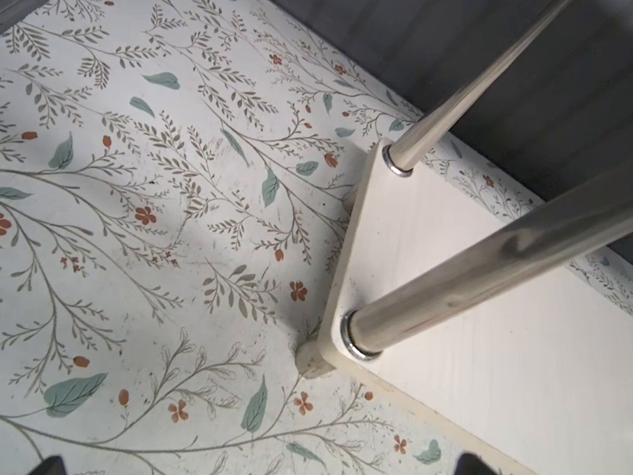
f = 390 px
| camera-to-spot at pixel <135, 338> distance (mm) | 225 |
| depth at the spot at pixel <507, 384> (mm) | 286 |
| lens-to-spot at pixel <168, 95> distance (mm) | 328 |
| viewer distance to the spot at pixel <349, 462> (mm) | 267 |
| depth reading for the spot at pixel <275, 29> (mm) | 460 |
